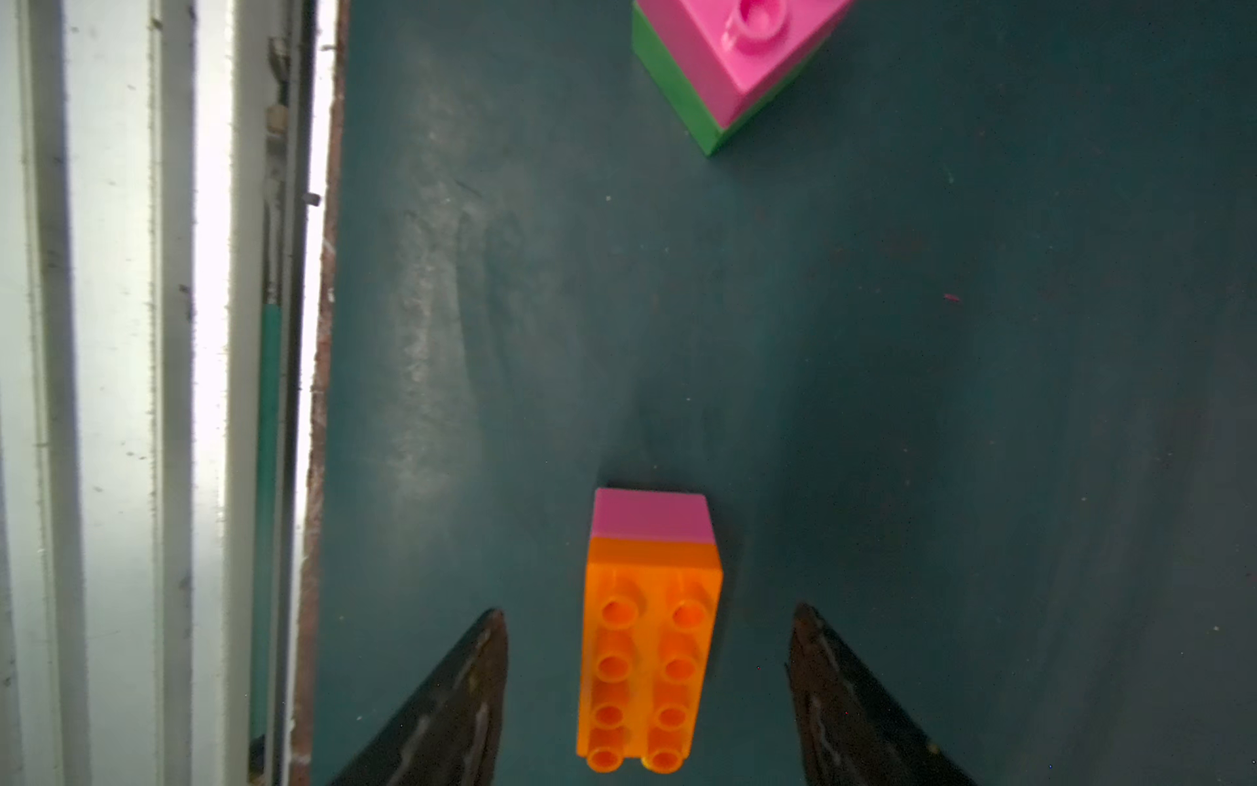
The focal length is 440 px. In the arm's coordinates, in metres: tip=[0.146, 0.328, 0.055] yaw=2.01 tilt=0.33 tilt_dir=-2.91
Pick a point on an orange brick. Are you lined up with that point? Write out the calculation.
Orange brick: at (652, 585)
Where the gripper would land: (647, 613)
Offset right in the picture ≈ 0.002 m
Offset up in the picture ≈ 0.006 m
Picture right, in the arm's axes = (cos(yaw), sin(yaw)) = (cos(2.01), sin(2.01)) = (-0.425, 0.905)
Picture up, in the arm's axes = (-sin(yaw), cos(yaw)) = (-0.905, -0.425)
Move = offset right · picture right + offset up · picture up = 0.002 · (-0.425, 0.905) + 0.006 · (-0.905, -0.425) = (-0.006, -0.001) m
Goal = tip + move = (0.146, 0.328) + (-0.006, -0.001) = (0.140, 0.327) m
Distance to move = √((-0.006)² + (-0.001)²) = 0.006 m
Lined up (within 0.02 m)? 0.006 < 0.02, so yes
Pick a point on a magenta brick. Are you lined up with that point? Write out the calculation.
Magenta brick: at (665, 517)
Where the gripper would land: (647, 613)
Offset right in the picture ≈ 0.008 m
Offset up in the picture ≈ 0.014 m
Picture right, in the arm's axes = (cos(yaw), sin(yaw)) = (cos(2.01), sin(2.01)) = (-0.425, 0.905)
Picture up, in the arm's axes = (-sin(yaw), cos(yaw)) = (-0.905, -0.425)
Move = offset right · picture right + offset up · picture up = 0.008 · (-0.425, 0.905) + 0.014 · (-0.905, -0.425) = (-0.016, 0.001) m
Goal = tip + move = (0.146, 0.328) + (-0.016, 0.001) = (0.130, 0.329) m
Distance to move = √((-0.016)² + 0.001²) = 0.016 m
Lined up (within 0.02 m)? 0.016 < 0.02, so yes
